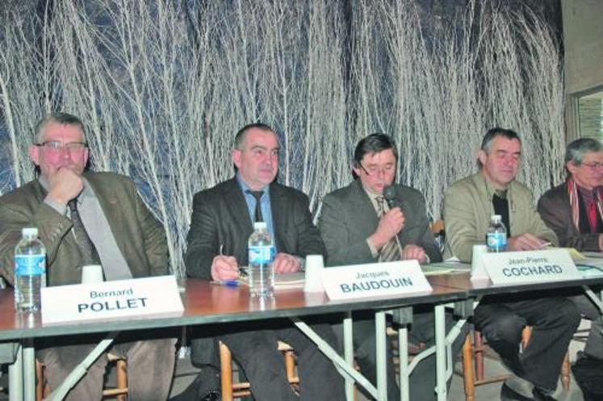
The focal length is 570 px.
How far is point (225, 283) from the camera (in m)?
2.143
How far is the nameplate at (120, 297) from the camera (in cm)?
153.0
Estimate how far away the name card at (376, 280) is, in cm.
180.8
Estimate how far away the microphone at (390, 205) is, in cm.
273.6
